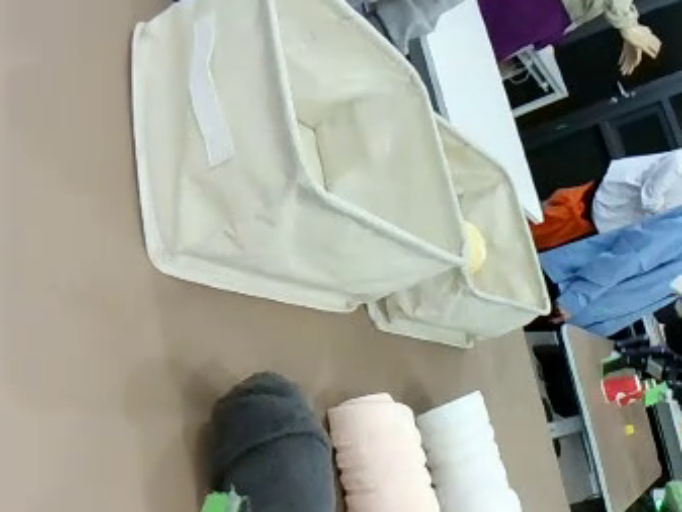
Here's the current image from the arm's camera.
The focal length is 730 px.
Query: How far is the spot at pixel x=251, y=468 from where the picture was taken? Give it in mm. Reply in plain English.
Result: The spot at pixel x=251, y=468 lies at roughly 443 millimetres from the camera.
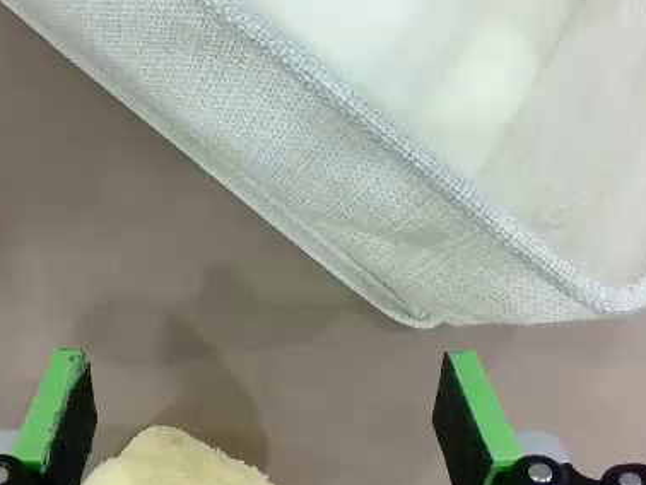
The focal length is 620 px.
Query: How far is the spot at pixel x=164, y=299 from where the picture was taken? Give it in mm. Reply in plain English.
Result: The spot at pixel x=164, y=299 lies at roughly 237 millimetres from the camera.
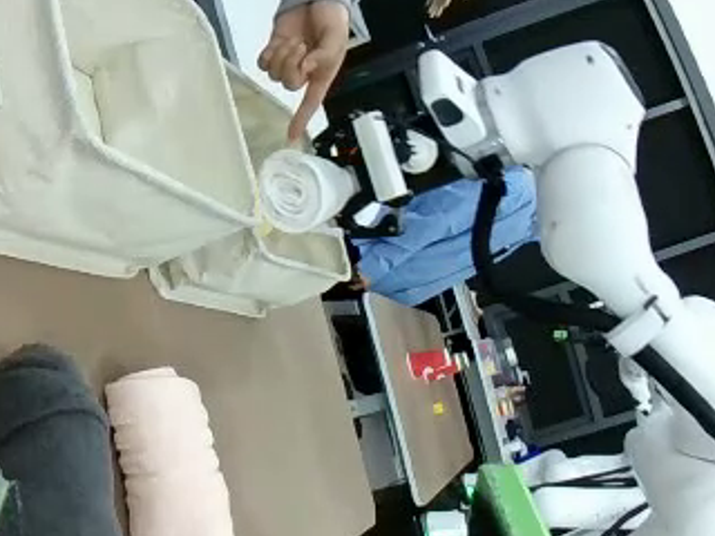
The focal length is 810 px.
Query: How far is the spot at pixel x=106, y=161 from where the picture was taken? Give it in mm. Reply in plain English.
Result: The spot at pixel x=106, y=161 lies at roughly 457 millimetres from the camera.
